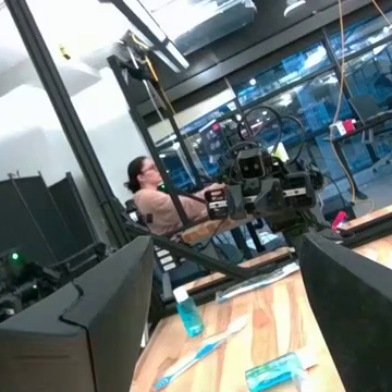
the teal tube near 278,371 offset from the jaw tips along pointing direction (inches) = 9.4
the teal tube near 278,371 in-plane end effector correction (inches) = right by 3.4, down by 12.1
